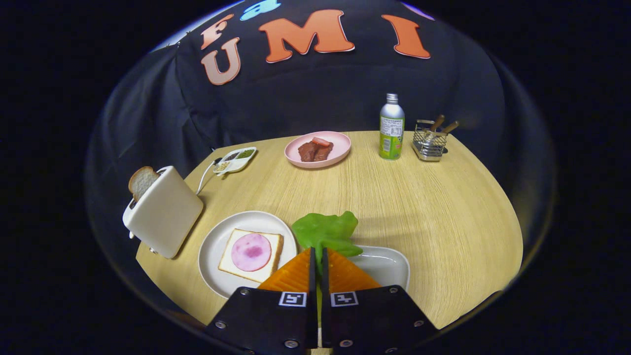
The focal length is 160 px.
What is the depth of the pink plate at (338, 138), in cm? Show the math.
True span ≈ 21.1 cm
Edges: (285, 155), (350, 143)
Apparent span = √((350 - 285)² + (155 - 143)²) = 66 px
Depth = focal length × true span / apparent span = 160 × 21.1 / 66 = 51.2 cm
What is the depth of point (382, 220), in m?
0.276
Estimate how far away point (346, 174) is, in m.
0.402
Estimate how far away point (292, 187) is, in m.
0.396
